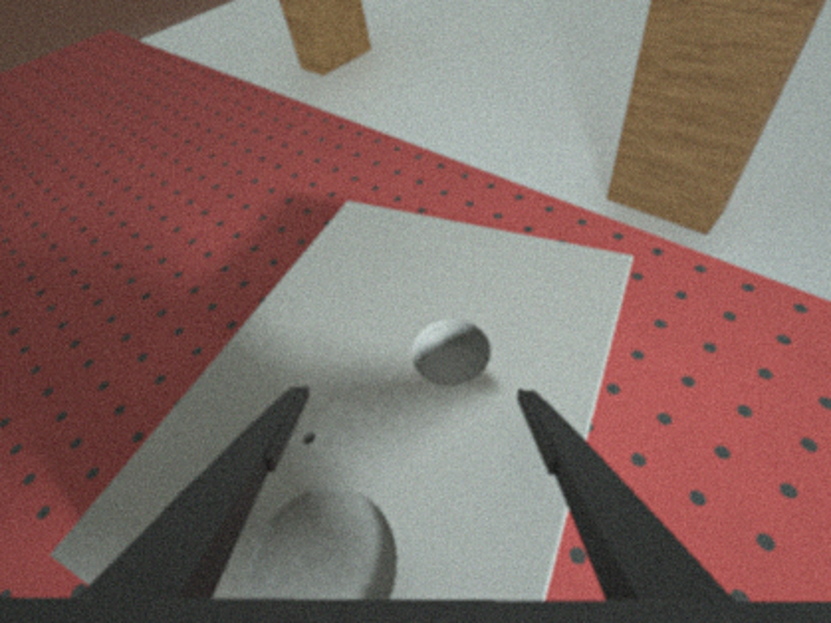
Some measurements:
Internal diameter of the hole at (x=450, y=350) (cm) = 3.0
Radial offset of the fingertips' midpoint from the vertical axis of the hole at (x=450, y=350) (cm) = 2.7
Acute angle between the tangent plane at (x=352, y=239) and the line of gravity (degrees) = 90
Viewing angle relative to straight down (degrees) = 40
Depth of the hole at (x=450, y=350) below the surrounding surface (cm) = 1.7
